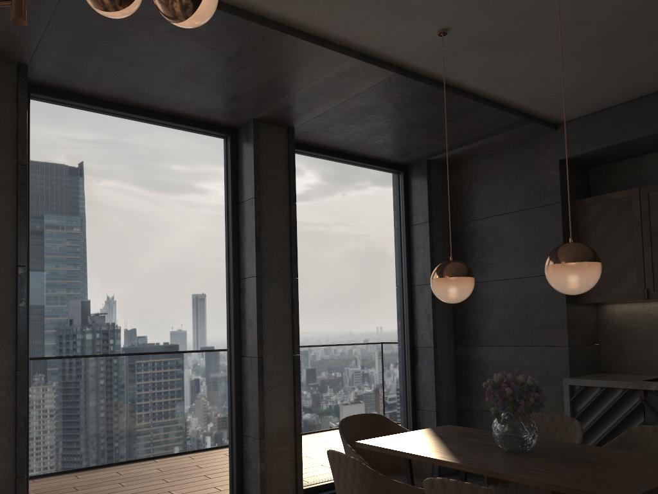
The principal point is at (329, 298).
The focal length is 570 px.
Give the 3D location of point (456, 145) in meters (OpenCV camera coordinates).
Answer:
(1.14, -1.37, 5.06)

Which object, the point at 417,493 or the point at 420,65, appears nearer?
the point at 417,493

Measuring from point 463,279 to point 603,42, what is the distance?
1743mm

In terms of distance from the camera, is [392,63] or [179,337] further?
[179,337]

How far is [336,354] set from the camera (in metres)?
5.03

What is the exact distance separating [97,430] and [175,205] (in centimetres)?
167

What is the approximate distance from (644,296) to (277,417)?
115 inches

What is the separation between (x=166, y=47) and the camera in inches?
126

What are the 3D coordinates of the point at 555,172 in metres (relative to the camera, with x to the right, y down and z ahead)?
(1.90, -1.06, 4.76)

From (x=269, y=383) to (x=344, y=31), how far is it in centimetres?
246

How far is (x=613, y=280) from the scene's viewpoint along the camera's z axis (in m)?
4.50

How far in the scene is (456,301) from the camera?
3.09m

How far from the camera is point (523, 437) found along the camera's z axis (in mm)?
2688

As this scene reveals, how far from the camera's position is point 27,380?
350cm

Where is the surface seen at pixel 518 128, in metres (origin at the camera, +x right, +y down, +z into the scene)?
(1.56, -1.41, 4.68)

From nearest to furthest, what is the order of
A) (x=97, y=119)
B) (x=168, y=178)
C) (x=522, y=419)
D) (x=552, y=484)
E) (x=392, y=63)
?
(x=552, y=484) → (x=522, y=419) → (x=392, y=63) → (x=97, y=119) → (x=168, y=178)

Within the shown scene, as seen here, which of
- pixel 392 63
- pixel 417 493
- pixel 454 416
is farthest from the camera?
pixel 454 416

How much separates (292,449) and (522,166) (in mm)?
3122

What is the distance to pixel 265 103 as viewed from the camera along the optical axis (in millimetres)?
4041

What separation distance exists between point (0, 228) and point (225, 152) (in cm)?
178

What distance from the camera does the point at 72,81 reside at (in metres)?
3.61

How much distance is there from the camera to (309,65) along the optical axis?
3.48 meters

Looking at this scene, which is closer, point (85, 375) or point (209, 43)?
point (209, 43)
